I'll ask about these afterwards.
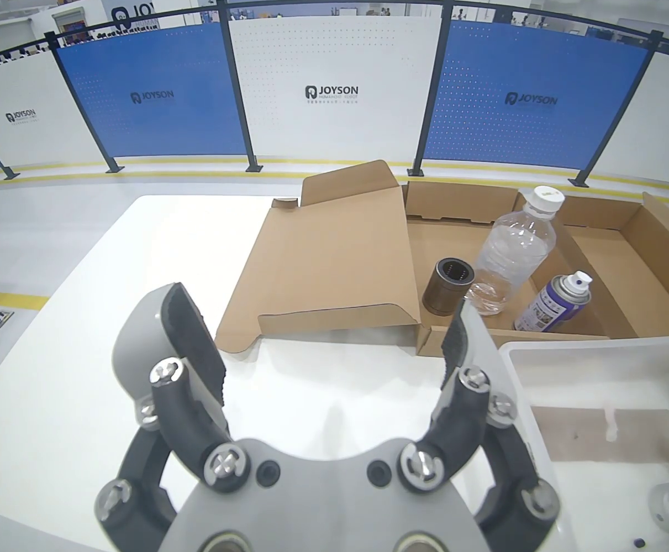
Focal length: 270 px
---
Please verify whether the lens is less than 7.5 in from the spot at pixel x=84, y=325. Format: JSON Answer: {"result": false}
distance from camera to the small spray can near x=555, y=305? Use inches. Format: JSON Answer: {"result_in": 11.9}
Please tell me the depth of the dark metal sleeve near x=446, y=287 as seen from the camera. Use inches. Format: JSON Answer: {"result_in": 13.5}
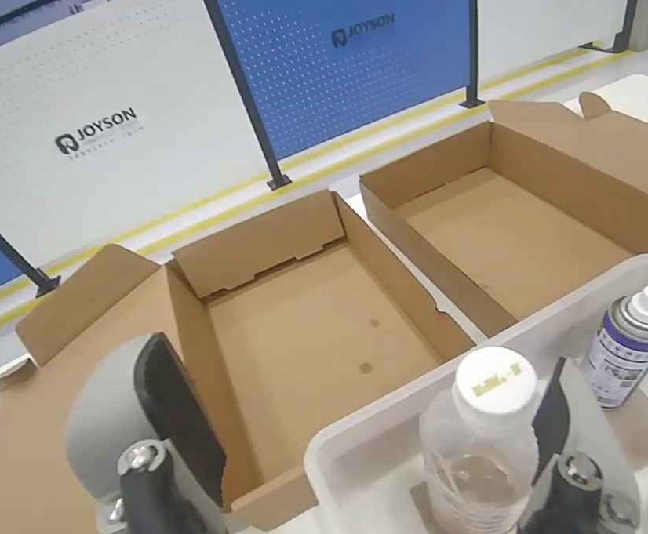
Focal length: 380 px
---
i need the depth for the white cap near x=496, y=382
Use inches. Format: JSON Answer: {"result_in": 5.0}
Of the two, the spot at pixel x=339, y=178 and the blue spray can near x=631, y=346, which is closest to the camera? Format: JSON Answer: {"result": "blue spray can near x=631, y=346"}
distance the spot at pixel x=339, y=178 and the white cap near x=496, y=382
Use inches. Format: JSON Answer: {"result_in": 90.8}
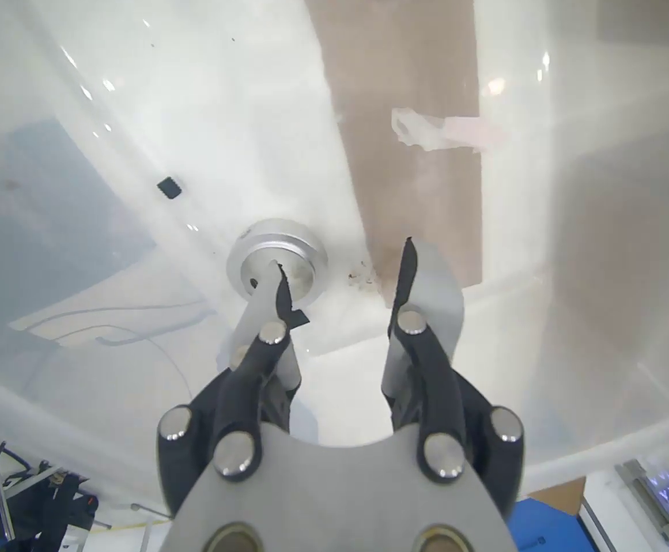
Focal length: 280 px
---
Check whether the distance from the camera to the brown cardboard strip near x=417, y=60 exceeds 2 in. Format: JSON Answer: {"result": true}
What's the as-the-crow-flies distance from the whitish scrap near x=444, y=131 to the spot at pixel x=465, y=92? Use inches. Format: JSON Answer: {"result_in": 0.6}
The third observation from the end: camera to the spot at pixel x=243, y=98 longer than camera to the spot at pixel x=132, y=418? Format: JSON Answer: {"result": true}
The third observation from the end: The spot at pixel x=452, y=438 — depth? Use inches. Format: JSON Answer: {"result_in": 2.7}
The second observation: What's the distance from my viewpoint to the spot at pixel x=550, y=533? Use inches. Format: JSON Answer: {"result_in": 2.3}
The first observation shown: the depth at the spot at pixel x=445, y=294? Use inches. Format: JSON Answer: {"result_in": 13.8}
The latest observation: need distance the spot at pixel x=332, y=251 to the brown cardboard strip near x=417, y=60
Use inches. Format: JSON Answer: {"result_in": 3.5}
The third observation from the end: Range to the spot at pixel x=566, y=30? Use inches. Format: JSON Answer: {"result_in": 65.7}
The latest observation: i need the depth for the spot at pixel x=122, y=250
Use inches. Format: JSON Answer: {"result_in": 5.4}
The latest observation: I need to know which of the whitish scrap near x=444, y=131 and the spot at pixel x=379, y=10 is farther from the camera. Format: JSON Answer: {"result": "whitish scrap near x=444, y=131"}
